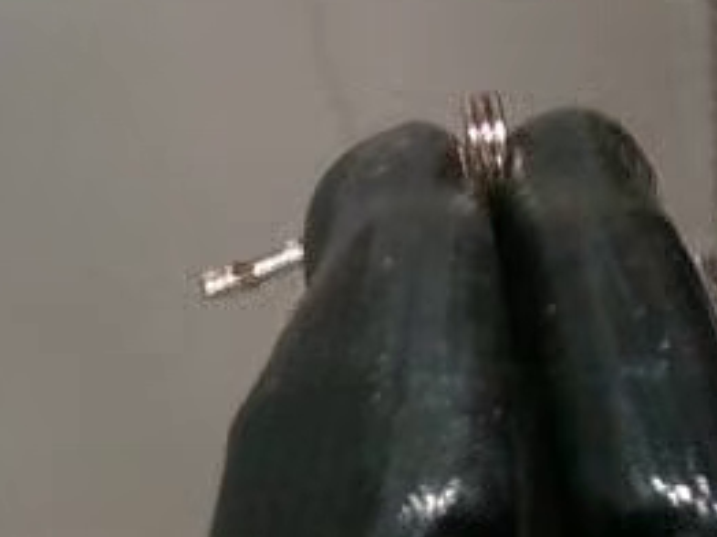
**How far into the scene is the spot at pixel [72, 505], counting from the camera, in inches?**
35.1 in

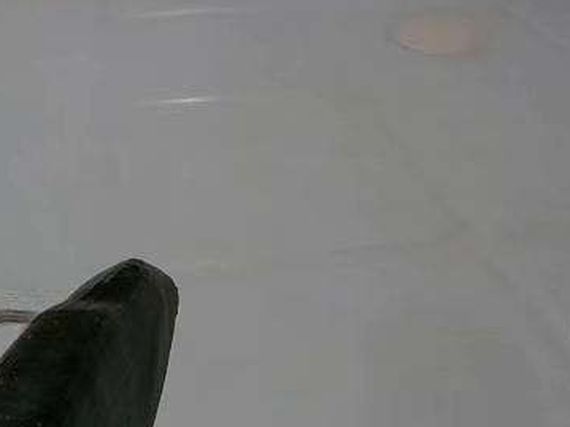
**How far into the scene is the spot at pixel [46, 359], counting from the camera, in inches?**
2.7 in

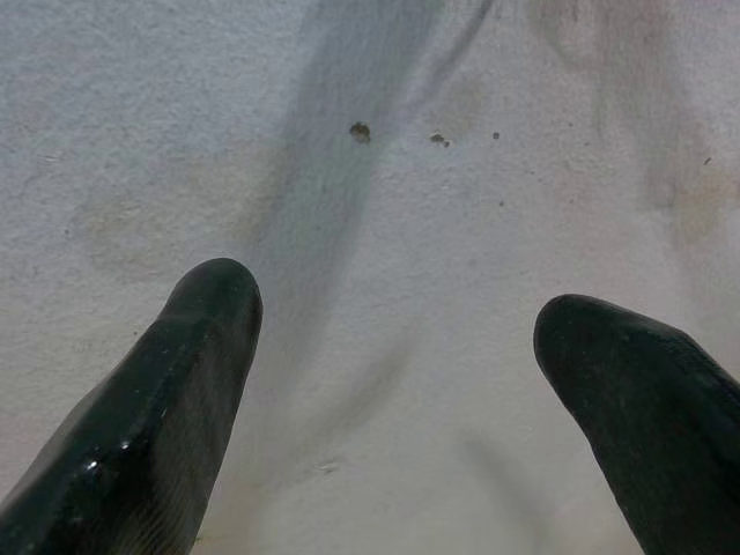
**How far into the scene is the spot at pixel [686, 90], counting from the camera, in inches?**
9.1 in

